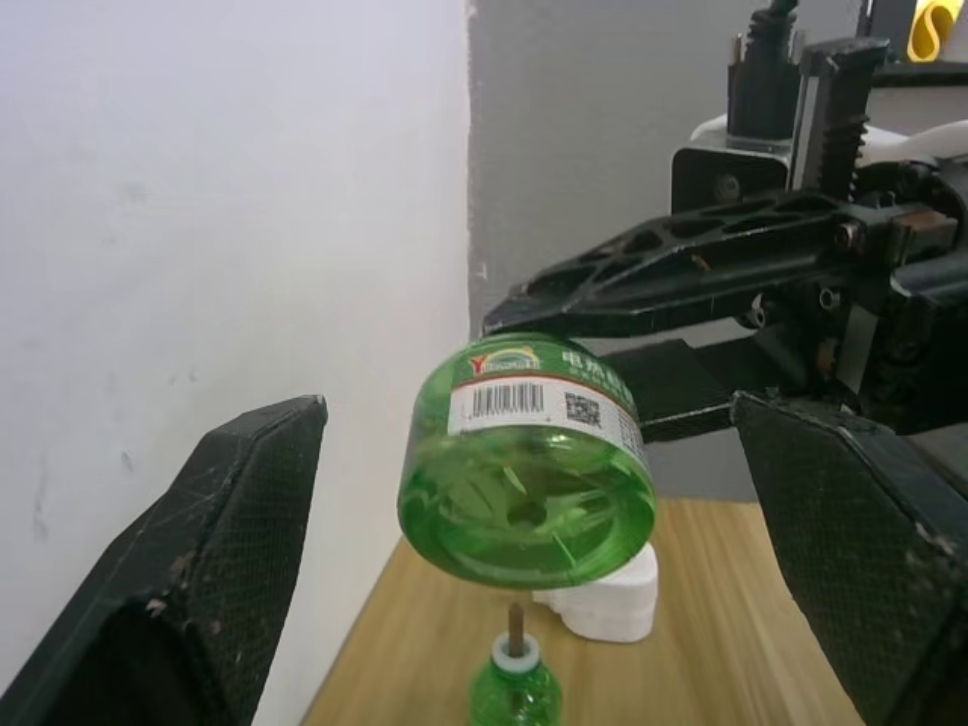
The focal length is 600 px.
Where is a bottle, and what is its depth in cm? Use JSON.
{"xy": [525, 484], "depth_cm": 9.8}
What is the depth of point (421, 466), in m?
0.097
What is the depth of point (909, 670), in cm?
6.2
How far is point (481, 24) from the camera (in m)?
0.573
